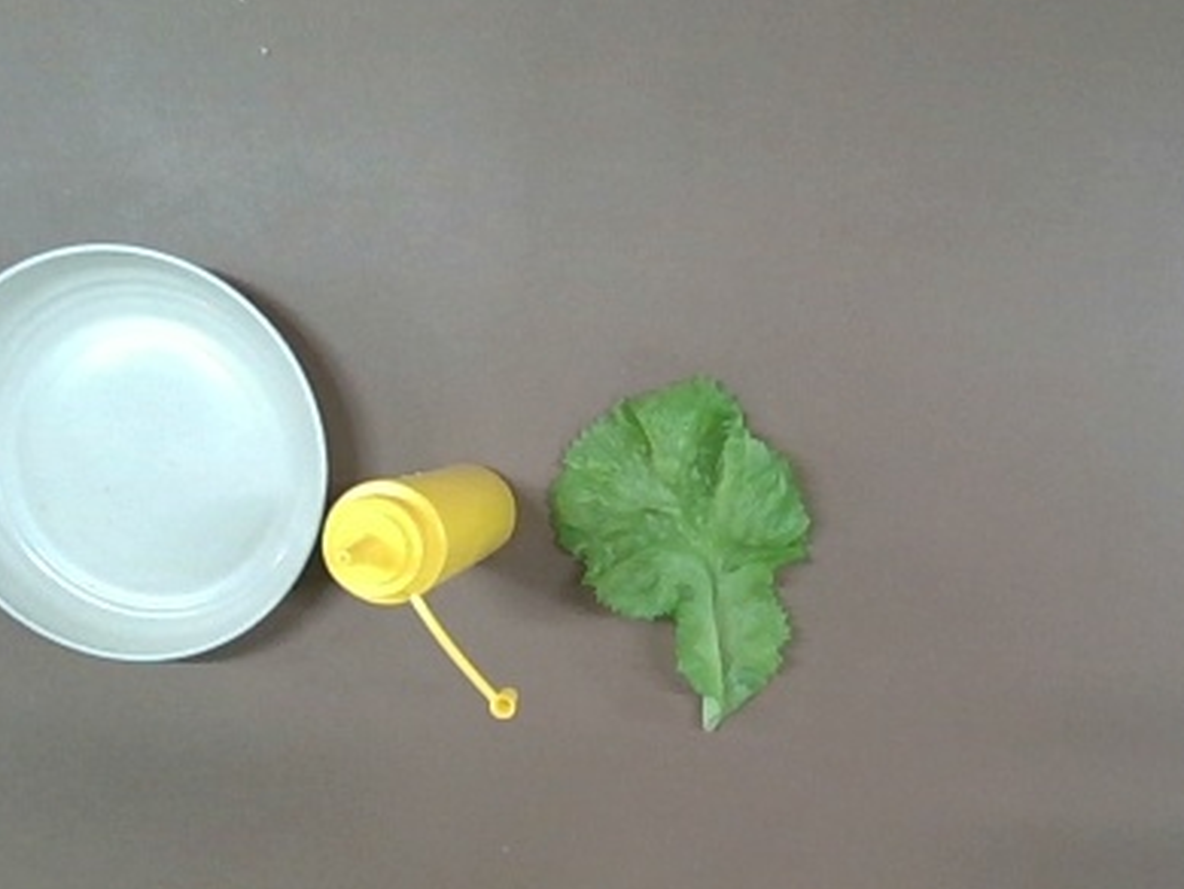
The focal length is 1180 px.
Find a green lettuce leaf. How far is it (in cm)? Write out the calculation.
Location: (689, 522)
Endpoints: (598, 417), (787, 644)
Apparent span = sqrt((787 - 598)^2 + (644 - 417)^2) = 295 px
Actual span: about 14.4 cm
Distance from the camera = focal length * actual span / apparent span = 1180 * 14.4 / 295 = 57.6 cm
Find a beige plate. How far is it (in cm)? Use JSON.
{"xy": [126, 452], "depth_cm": 57.9}
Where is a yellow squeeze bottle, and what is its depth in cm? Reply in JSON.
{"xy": [415, 534], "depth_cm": 43.6}
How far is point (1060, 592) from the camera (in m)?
0.588
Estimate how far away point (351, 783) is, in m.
0.613
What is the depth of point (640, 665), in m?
0.599
